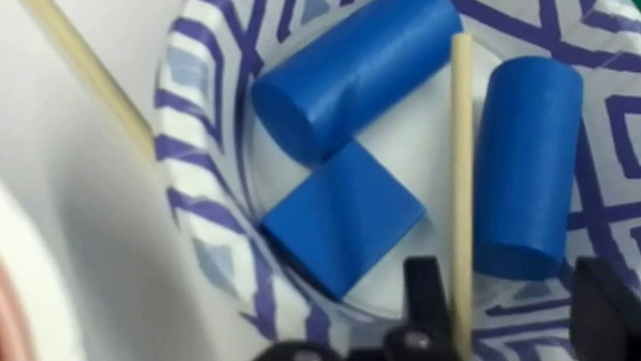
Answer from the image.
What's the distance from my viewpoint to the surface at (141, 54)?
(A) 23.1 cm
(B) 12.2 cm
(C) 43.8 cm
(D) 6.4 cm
(A)

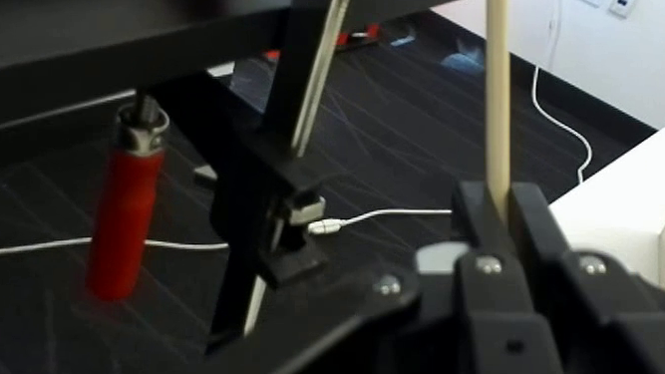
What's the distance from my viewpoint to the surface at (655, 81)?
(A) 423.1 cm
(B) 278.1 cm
(B)

